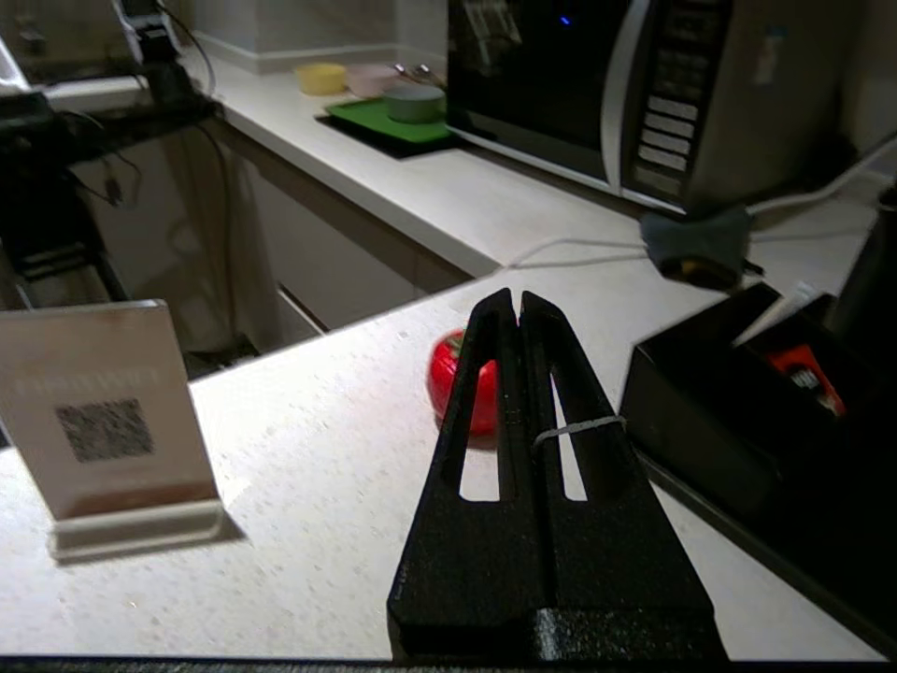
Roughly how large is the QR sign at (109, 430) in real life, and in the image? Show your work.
Actual size ≈ 4.4 cm
Edges: (65, 435), (146, 426)
Apparent size = √((146 - 65)² + (435 - 426)²) = 81 px
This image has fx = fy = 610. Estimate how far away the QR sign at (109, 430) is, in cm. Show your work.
Distance = focal length · actual size / apparent size = 610 · 4.4 / 81 = 33.1 cm
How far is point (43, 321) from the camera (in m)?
0.31
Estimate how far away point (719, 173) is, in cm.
73.3
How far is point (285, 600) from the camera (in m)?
0.35
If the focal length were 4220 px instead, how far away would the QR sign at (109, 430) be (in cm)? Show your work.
Distance = focal length · actual size / apparent size = 4220 · 4.4 / 81 = 229.2 cm
